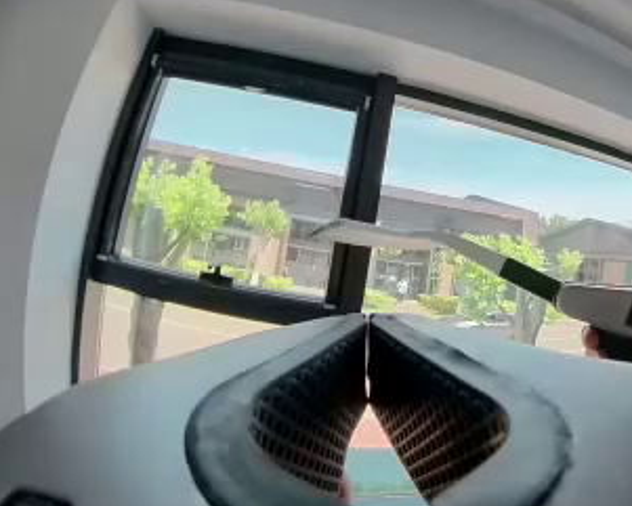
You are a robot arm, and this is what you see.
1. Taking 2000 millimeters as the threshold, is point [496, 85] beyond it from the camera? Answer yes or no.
No.
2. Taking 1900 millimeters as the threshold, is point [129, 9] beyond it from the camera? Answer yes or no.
No.
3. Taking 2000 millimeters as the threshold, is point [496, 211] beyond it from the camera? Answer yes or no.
No.
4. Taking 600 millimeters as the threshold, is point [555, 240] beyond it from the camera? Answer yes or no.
Yes.
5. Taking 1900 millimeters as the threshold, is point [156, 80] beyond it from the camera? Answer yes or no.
No.
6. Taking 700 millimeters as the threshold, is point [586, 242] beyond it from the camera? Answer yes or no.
Yes.
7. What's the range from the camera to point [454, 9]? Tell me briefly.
Somewhere near 772 millimeters.
